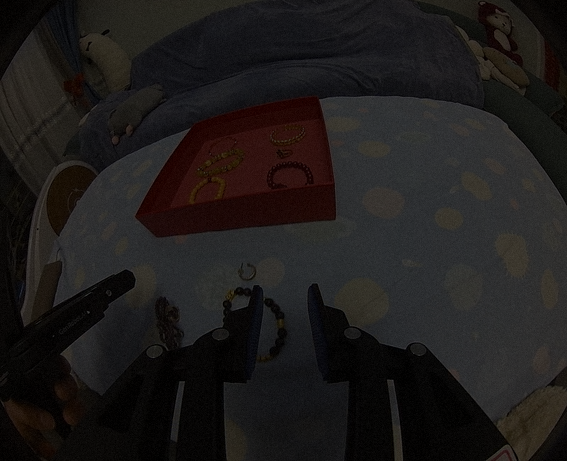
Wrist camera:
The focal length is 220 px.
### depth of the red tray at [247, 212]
0.22 metres from the camera.

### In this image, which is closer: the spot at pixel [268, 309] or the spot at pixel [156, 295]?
The spot at pixel [268, 309] sits closer.

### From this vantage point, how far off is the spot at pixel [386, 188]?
The camera is 0.23 metres from the spot at pixel [386, 188].

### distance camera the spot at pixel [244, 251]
0.22 metres from the camera.

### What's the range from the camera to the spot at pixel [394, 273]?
Roughly 0.17 metres from the viewpoint.

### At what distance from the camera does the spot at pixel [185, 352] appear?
Somewhere near 0.07 metres.

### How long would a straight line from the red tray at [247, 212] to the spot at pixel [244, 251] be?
It's about 0.04 metres.

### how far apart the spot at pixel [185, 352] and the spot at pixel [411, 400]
0.08 metres

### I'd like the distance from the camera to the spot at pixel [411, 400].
0.05 metres, roughly.

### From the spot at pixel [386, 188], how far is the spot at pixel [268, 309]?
They're about 0.18 metres apart.

